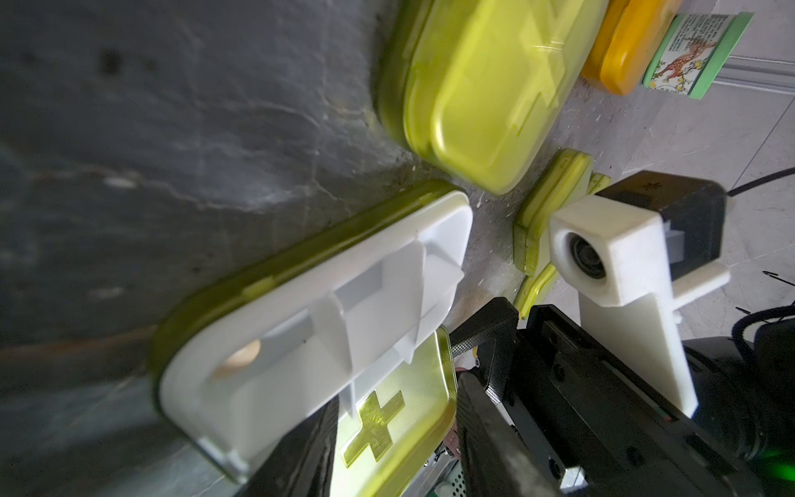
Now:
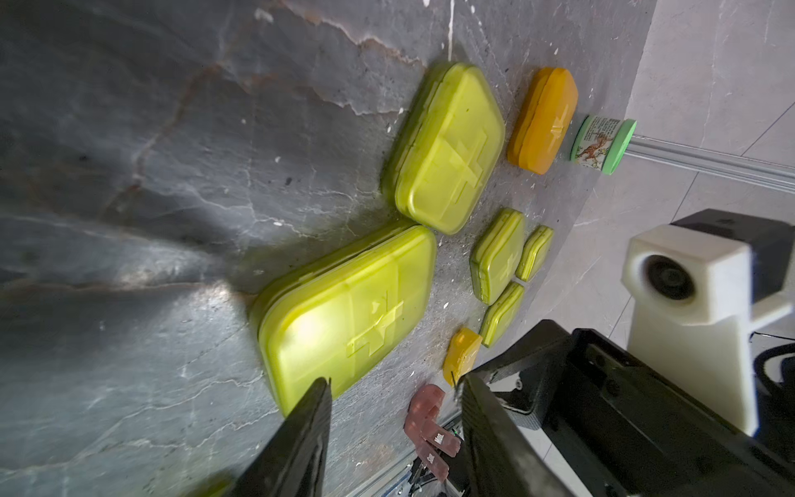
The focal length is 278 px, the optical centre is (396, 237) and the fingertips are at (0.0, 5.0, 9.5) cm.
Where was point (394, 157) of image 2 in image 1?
[401, 28]
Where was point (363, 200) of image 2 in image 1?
[343, 128]
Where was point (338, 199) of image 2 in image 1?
[283, 124]
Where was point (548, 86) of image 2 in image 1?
out of view
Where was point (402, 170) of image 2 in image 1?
[416, 56]
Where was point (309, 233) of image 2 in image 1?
[225, 200]
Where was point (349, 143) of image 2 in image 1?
out of view
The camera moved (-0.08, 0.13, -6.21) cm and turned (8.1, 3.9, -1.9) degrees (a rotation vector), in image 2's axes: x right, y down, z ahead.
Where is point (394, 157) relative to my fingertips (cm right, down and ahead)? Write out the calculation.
Same point in image 1: (401, 28)
Lens distortion: small
With the camera's turn undone = (401, 28) rotated by (-8.1, -3.9, 1.9) degrees = (388, 84)
Parallax in y = 84 - 157 = -73 px
Pixels from centre = 84 - 237 = -153 px
Depth = (focal length * move down - pixels from centre * move ahead) / parallax = (278 * 0.13 - (-153) * (-6.21)) / (-73) = (36.14 - 950.13) / (-73) = -913.99 / (-73) = 12.5 cm
Right of the camera: about -0.1 cm
Down from the camera: about -3.4 cm
Offset = (right, down, depth) - fingertips = (-0.1, -3.4, 12.5) - (0.0, 5.0, 9.5) = (-0.1, -8.4, 3.0) cm
Between the fingers? no
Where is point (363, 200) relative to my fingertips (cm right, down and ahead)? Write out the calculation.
Same point in image 1: (343, 128)
Lens distortion: small
With the camera's turn undone = (343, 128) rotated by (-8.1, -3.9, 1.9) degrees = (329, 168)
Parallax in x = 329 - 363 = -34 px
Pixels from centre = 329 - 396 = -67 px
Depth = (focal length * move right - pixels from centre * move ahead) / parallax = (278 * (-0.08) - (-67) * (-6.21)) / (-34) = (-22.24 - 416.07) / (-34) = -438.31 / (-34) = 12.9 cm
Right of the camera = (x - centre x) * depth / focal length = (363 - 396) * 12.9 / 278 = -1.5 cm
Down from the camera = (y - centre y) * depth / focal length = (200 - 237) * 12.9 / 278 = -1.7 cm
Offset = (right, down, depth) - fingertips = (-1.5, -1.7, 12.9) - (0.0, 5.0, 9.5) = (-1.5, -6.7, 3.4) cm
Between the fingers? no
